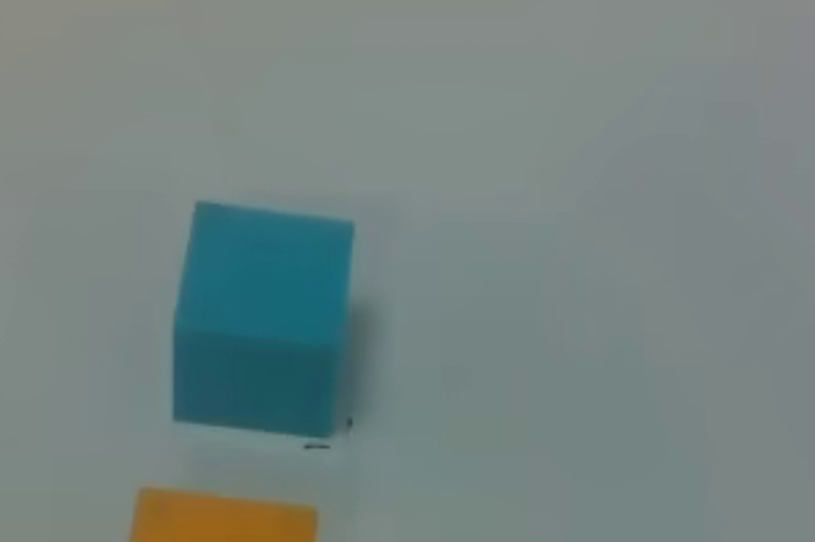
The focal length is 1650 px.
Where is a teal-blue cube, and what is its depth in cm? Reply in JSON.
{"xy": [262, 279], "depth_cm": 40.0}
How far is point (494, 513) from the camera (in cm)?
41.4
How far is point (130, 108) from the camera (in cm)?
48.7
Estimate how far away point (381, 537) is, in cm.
40.8
